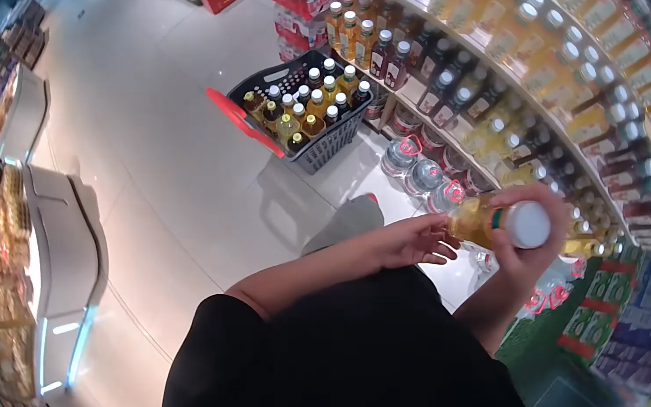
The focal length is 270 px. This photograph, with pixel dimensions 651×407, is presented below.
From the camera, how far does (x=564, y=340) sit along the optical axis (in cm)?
125.4

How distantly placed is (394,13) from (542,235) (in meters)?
0.94

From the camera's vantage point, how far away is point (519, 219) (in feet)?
0.56

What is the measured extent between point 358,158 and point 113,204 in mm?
1602

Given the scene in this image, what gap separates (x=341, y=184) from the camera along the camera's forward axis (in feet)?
4.71

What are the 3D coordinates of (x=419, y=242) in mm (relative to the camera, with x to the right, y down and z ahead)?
(134, 56, 369)

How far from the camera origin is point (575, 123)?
456 millimetres

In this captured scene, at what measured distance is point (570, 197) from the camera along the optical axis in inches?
26.96

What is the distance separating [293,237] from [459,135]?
0.95 metres

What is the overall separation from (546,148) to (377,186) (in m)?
0.92

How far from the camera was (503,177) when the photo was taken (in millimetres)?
896

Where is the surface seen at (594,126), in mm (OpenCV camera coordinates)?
(646, -186, 383)

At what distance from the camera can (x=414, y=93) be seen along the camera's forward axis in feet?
3.16

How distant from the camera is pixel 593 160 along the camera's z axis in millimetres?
476

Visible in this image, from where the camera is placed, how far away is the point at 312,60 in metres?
1.08

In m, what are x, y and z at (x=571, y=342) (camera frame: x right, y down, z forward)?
(1.842, 1.105, 1.191)

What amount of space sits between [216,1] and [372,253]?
2.23 m

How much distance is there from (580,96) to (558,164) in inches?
13.13
